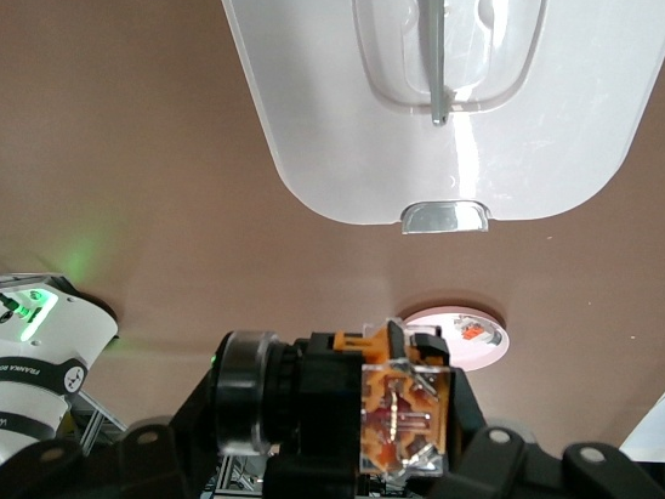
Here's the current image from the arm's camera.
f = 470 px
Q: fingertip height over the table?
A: Around 0.330 m.
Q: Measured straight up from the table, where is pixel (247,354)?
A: Around 0.335 m.
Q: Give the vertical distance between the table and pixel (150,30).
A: Around 0.000 m.
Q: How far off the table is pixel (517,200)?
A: Around 0.151 m.
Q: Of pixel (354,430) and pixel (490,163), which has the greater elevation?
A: Pixel (354,430).
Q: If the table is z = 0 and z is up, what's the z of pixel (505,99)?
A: Around 0.149 m.
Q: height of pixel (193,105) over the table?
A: Around 0.000 m.
